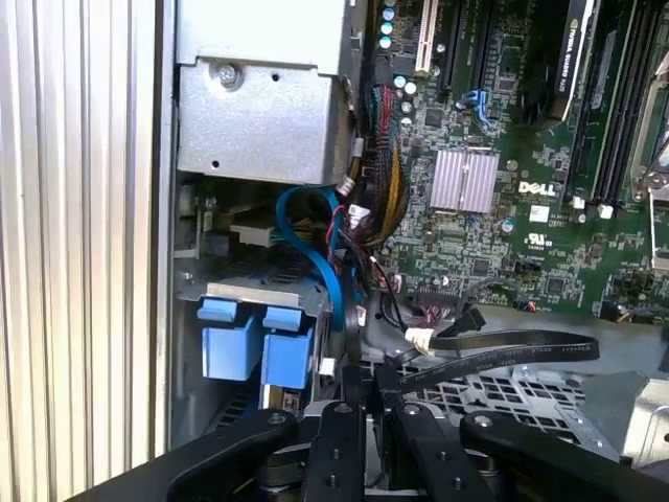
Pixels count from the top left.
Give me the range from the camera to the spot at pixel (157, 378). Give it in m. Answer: ~0.190 m
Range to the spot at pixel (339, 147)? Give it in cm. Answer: ~21.3 cm
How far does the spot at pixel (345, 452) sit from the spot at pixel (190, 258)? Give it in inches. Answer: ~5.6 in
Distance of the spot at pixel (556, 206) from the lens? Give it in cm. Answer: ~30.0 cm
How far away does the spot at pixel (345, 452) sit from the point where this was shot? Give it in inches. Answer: ~3.5 in
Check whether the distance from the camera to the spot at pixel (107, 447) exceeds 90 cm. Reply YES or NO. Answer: NO
